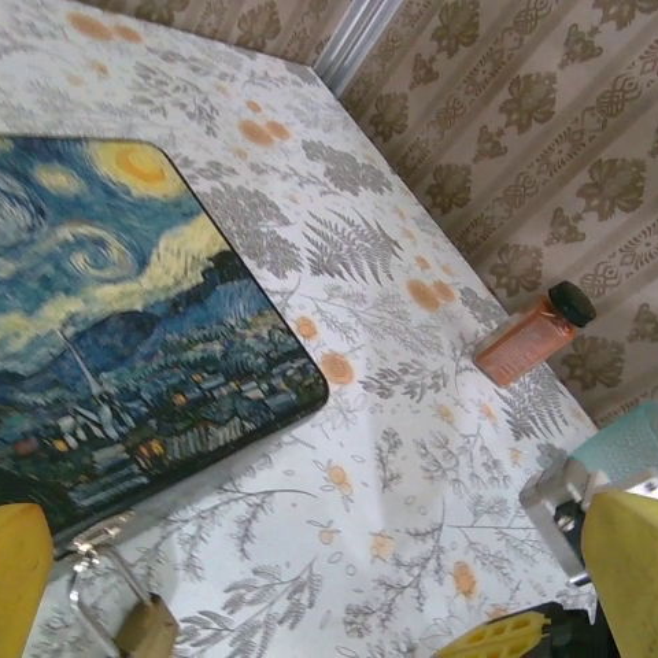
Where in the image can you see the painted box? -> column 40, row 315
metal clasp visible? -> yes
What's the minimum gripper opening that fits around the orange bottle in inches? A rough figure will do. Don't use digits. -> two inches
